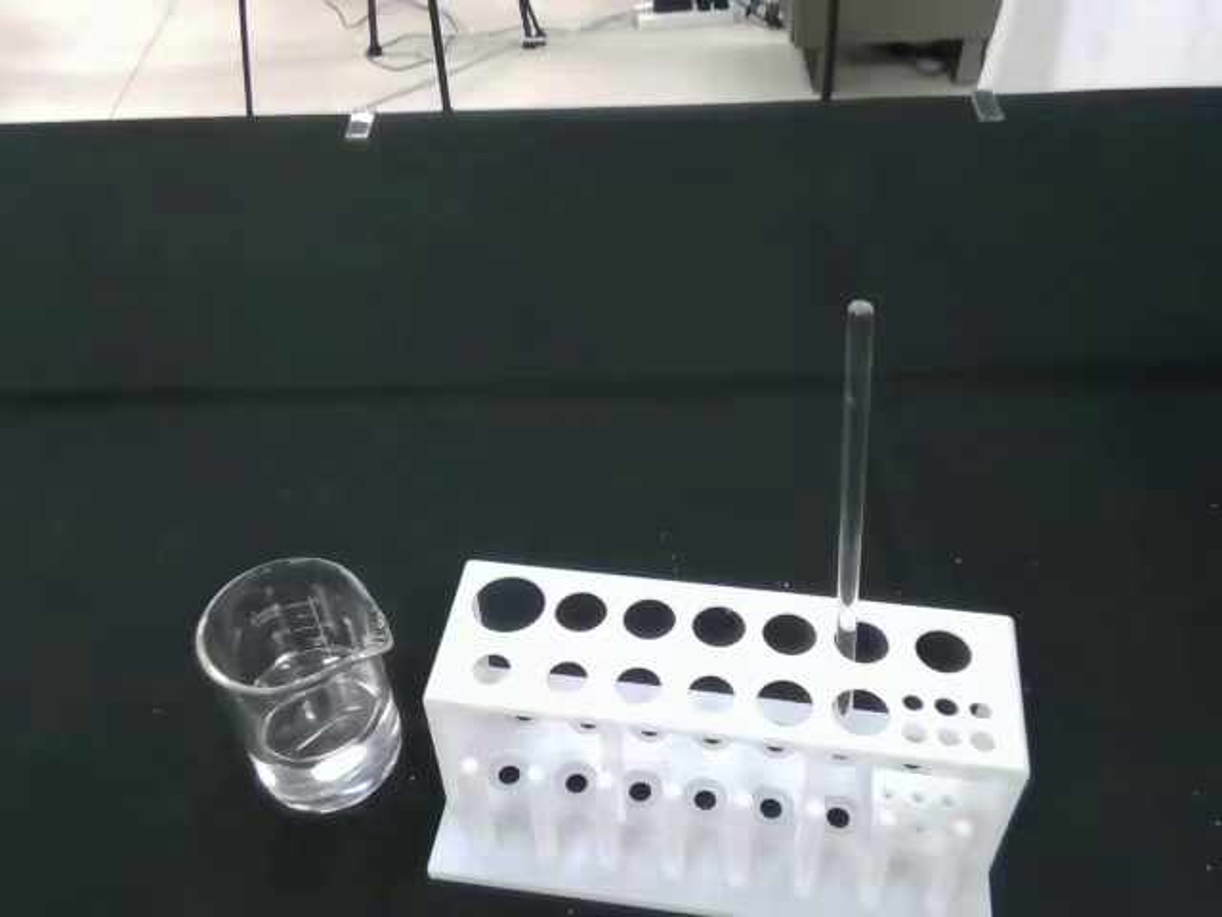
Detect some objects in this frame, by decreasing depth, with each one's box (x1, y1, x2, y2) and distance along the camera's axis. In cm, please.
1. clear glass beaker: [197, 558, 401, 812], 52.0 cm
2. white test tube rack: [424, 562, 1029, 917], 51.9 cm
3. glass stirring rod: [836, 300, 874, 661], 36.1 cm

